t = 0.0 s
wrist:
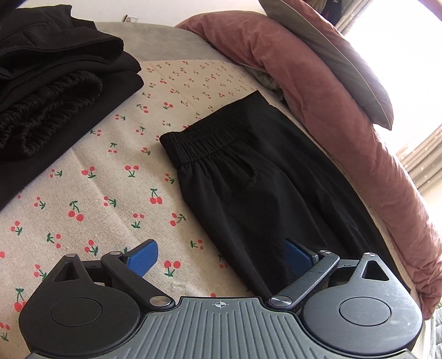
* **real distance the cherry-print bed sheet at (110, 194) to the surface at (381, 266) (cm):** 20.0
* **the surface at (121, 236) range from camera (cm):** 15.2
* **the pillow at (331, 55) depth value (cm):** 49.1
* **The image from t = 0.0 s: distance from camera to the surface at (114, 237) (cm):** 14.7
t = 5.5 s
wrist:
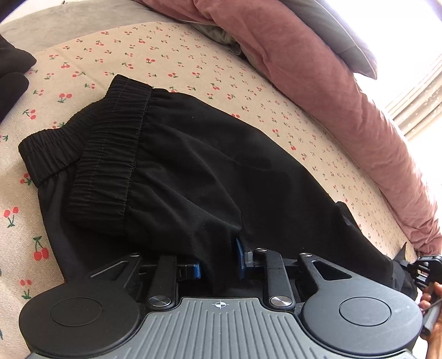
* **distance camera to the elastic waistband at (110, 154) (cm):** 12.0
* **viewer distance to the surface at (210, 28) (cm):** 40.4
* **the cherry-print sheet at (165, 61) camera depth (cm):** 26.9
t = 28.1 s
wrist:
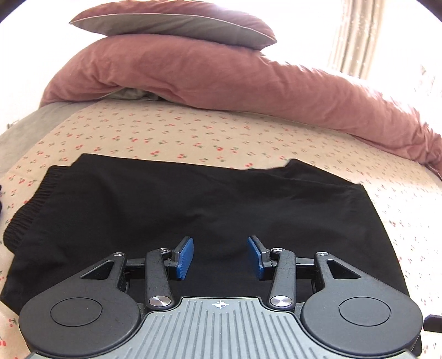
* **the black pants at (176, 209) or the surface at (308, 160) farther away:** surface at (308, 160)
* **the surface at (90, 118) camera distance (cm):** 39.5
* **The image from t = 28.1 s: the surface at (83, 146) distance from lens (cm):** 31.7
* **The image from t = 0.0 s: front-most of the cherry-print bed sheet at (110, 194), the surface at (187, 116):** cherry-print bed sheet at (110, 194)
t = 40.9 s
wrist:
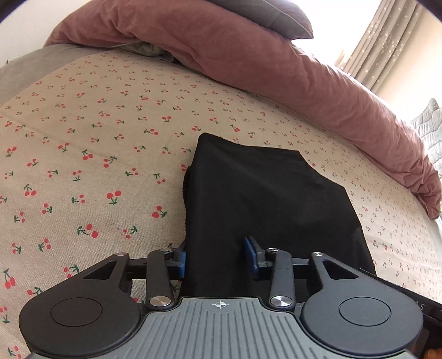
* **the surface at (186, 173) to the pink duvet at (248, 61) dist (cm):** 33.2
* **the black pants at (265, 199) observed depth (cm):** 20.4
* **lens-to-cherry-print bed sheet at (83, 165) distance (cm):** 17.8
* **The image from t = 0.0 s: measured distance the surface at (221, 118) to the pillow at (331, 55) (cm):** 51.7
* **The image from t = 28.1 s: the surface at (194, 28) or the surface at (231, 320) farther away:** surface at (194, 28)
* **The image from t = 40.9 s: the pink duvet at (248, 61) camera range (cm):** 38.6
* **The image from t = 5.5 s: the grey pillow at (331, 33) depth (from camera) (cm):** 36.7
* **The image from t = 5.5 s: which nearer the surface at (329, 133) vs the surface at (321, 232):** surface at (321, 232)
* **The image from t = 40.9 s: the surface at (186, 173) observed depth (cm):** 21.7
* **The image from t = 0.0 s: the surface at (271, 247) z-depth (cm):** 21.4
